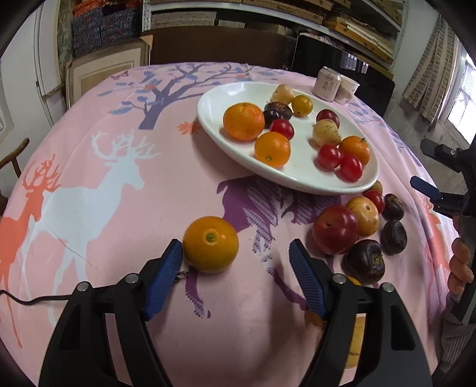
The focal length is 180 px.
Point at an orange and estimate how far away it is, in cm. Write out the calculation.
Pixel: (210, 239)
Edges: (182, 244), (238, 244)
Size in the image = 238 - 182 = 56 px
Actual size ≈ 3.5 cm
Distance = focal length × actual size / size in the image = 180 × 3.5 / 56 = 11.2 cm
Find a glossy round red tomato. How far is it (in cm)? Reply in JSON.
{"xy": [351, 165], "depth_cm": 17.5}
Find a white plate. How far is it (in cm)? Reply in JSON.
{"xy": [290, 176], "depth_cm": 13.8}
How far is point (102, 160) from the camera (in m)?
0.166
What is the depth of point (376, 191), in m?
0.169
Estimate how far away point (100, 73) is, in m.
0.706
